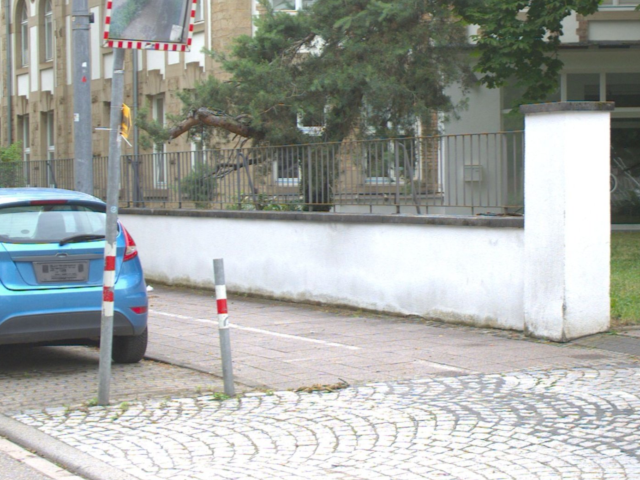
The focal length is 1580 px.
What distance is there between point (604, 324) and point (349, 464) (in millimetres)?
4754

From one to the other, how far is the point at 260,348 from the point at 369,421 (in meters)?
3.84

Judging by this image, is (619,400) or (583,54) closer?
(619,400)

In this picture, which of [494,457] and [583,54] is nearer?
[494,457]

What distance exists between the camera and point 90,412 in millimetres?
10365

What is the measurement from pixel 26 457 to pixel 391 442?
83.5 inches

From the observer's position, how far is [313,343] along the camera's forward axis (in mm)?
13636

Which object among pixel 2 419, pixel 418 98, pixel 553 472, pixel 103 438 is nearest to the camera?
pixel 553 472

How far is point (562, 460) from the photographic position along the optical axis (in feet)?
27.9

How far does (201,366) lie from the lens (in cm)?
1235

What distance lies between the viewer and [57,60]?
4603cm

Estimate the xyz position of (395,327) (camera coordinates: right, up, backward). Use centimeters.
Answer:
(69, -80, -1456)

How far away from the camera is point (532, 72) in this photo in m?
27.1

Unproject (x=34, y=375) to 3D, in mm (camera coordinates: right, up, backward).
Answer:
(-2213, -1046, -12239)

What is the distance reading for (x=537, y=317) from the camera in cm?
1326

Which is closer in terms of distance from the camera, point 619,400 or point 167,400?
point 619,400

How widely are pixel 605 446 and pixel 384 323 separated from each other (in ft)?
20.7

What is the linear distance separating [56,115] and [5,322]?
1370 inches

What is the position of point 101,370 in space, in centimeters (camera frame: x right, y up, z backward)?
(-175, -103, -1259)

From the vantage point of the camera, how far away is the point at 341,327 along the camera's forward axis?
14.9m

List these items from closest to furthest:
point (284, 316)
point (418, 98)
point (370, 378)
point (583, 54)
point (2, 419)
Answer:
1. point (2, 419)
2. point (370, 378)
3. point (284, 316)
4. point (418, 98)
5. point (583, 54)

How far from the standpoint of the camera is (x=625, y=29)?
33.7 m

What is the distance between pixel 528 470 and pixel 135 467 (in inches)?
83.6
